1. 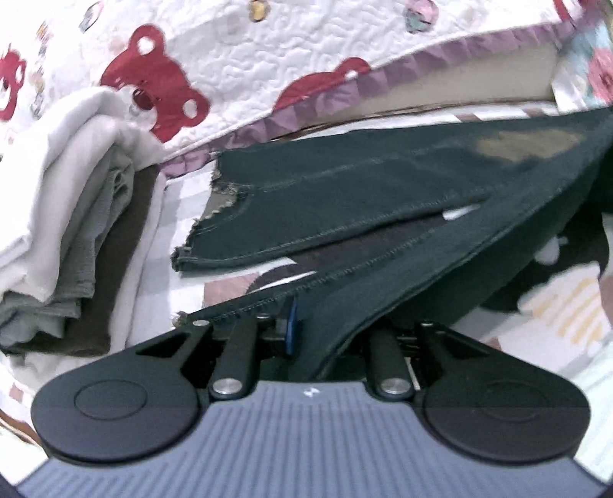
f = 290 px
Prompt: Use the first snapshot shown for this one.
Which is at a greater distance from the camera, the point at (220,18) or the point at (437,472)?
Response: The point at (220,18)

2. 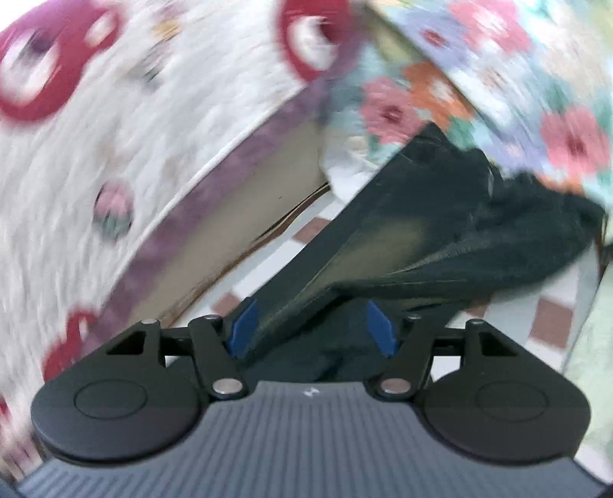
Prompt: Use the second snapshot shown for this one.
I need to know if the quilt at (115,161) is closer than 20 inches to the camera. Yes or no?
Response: Yes

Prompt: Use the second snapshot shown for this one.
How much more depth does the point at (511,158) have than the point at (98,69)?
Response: 6.8 inches

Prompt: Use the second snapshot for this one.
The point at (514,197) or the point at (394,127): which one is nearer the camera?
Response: The point at (514,197)

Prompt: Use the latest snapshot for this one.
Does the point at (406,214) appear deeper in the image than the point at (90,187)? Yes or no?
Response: Yes

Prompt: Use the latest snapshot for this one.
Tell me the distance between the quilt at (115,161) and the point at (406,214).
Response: 15.3 inches

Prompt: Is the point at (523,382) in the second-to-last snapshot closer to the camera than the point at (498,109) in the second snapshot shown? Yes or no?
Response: Yes

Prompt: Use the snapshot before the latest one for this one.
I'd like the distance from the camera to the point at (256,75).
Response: 17.5 inches

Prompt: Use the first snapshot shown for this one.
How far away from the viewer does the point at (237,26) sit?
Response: 14.8 inches

